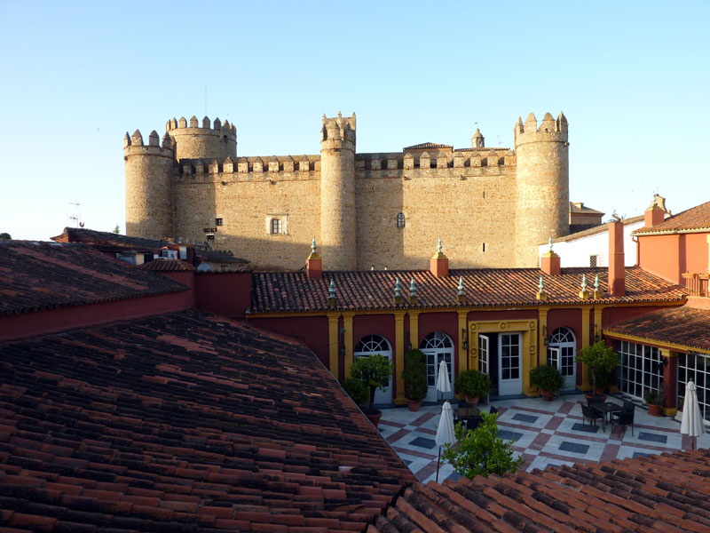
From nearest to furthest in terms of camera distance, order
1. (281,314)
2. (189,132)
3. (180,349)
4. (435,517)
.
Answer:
(435,517)
(180,349)
(281,314)
(189,132)

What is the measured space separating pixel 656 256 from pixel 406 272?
9.24 meters

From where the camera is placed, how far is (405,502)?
425 centimetres

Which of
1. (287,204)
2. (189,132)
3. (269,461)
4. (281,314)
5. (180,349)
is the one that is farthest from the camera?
(189,132)

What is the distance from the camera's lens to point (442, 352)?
52.3 feet

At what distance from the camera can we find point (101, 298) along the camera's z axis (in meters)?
8.19

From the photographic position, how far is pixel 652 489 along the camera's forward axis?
16.8 feet

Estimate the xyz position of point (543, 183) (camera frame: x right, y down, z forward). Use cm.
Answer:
(1120, -493, 3000)

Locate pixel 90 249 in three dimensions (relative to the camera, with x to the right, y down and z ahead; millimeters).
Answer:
(-6627, -433, 12641)

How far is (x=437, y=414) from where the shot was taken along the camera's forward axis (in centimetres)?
1466

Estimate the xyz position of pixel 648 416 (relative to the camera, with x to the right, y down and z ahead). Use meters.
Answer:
(8.23, 4.20, 14.18)

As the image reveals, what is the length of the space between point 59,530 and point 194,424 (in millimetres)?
2418

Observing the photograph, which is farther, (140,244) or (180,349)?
(140,244)

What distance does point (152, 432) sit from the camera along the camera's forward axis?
15.9 feet

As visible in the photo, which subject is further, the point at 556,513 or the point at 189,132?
the point at 189,132

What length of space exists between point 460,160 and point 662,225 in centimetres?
1549

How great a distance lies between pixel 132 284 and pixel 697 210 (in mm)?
18525

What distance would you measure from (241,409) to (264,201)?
2796 cm

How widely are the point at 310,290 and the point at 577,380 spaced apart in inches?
364

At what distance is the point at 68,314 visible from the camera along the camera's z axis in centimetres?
745

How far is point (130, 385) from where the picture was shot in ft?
19.5

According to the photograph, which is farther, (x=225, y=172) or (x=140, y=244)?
(x=225, y=172)

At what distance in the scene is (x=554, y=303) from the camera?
16000mm
